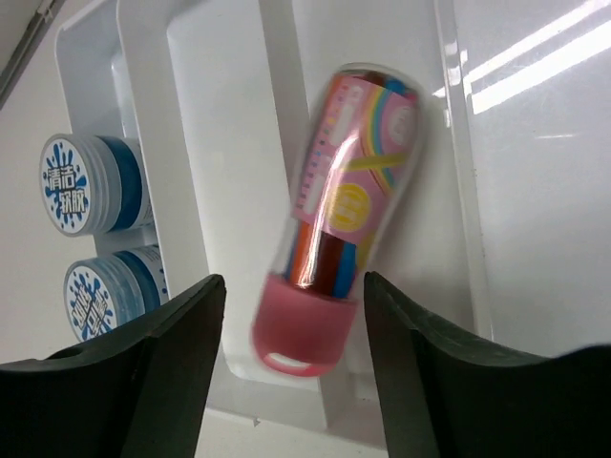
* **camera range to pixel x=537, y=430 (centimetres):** 4.3
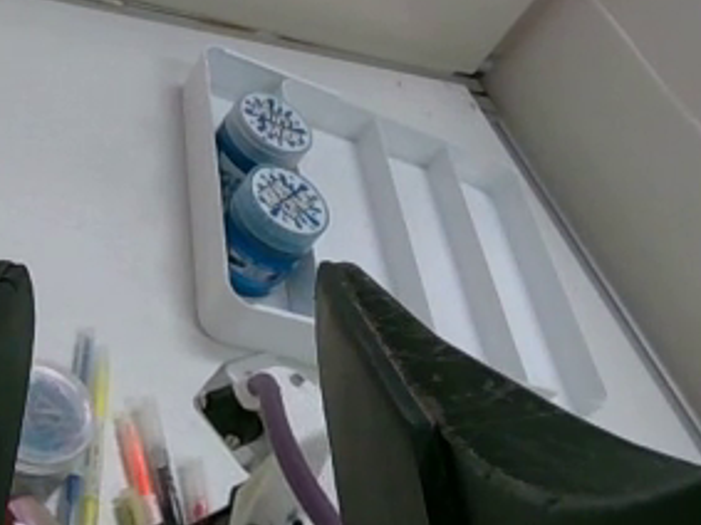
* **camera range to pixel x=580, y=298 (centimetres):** 93.4
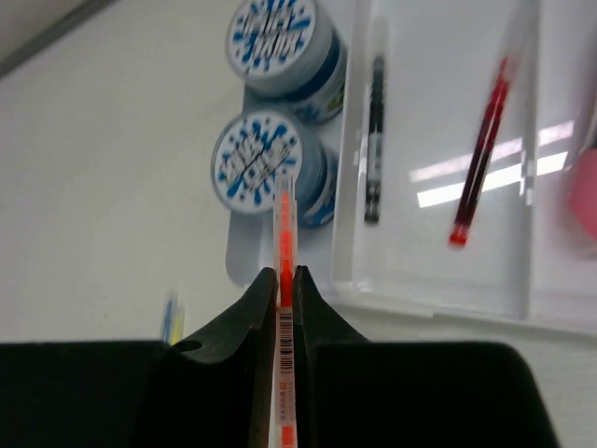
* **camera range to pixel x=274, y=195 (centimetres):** 20.0
